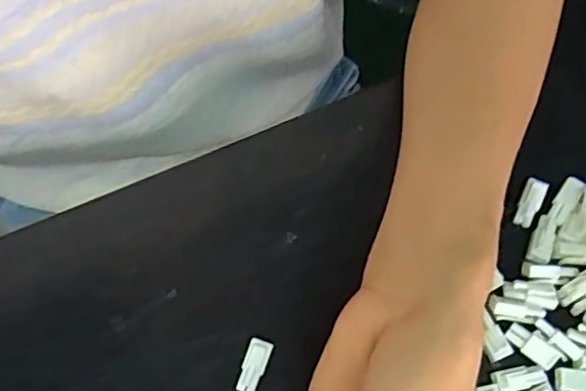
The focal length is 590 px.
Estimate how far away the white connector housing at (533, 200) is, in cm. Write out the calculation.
Edge pixels: (540, 180), (521, 227)
Real size ≈ 2.6 cm
Size in the image = sqrt((540 - 521)^2 + (227 - 180)^2) = 51 px
Depth = focal length * real size / size in the image = 590 * 2.6 / 51 = 30.1 cm
